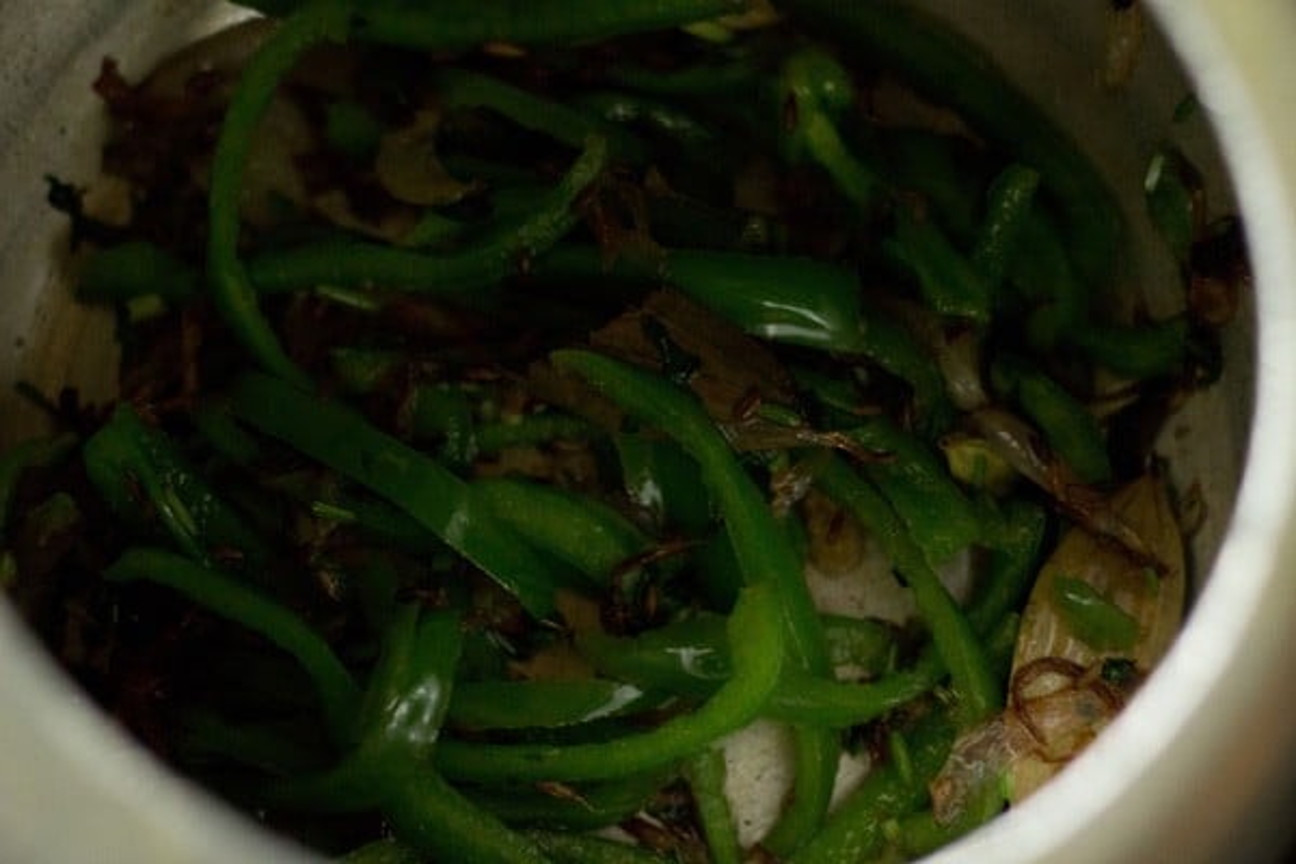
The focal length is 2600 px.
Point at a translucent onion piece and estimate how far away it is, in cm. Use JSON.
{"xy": [1061, 644], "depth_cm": 32.8}
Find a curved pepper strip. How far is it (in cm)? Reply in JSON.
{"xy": [746, 545], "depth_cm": 31.4}
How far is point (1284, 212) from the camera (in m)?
0.283
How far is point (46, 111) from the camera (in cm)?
34.7
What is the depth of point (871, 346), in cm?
32.6
